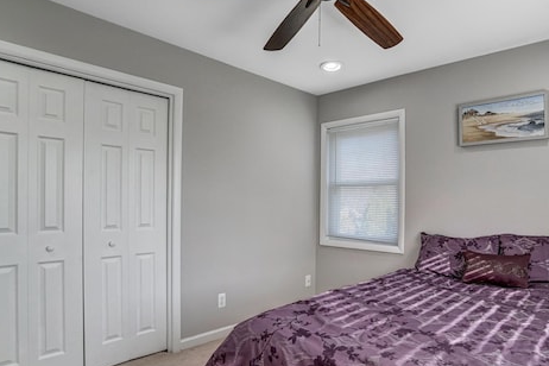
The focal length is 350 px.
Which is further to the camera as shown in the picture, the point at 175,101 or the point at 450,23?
the point at 175,101

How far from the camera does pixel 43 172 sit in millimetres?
2411

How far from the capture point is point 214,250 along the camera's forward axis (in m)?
3.14

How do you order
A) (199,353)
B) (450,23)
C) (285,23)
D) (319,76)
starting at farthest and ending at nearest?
(319,76), (199,353), (450,23), (285,23)

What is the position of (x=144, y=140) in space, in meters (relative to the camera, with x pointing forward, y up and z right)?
(2.85, 0.32, -0.99)

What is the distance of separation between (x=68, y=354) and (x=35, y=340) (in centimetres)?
23

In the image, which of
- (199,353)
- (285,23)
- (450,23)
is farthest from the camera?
(199,353)

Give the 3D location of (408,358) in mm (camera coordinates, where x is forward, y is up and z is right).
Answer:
(1179, -636, 486)

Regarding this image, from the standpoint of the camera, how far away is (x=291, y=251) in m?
3.79

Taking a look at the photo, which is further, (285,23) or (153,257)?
(153,257)

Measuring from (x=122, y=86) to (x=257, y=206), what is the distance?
152 centimetres

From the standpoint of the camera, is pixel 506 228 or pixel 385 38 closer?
pixel 385 38

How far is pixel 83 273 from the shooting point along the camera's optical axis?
2.53 m

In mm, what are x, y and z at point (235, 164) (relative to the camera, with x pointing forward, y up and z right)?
(3337, 165, -347)

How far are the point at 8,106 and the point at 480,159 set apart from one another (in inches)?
132

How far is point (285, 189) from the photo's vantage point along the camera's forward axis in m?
3.76

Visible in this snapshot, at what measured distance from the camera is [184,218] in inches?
117

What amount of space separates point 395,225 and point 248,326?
2.16m

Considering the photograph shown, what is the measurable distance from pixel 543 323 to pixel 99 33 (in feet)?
10.5

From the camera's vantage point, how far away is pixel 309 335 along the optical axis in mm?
1440

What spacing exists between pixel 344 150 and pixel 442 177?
3.92 feet

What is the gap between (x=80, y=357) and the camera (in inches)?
97.6

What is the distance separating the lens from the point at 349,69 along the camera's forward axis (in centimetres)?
327
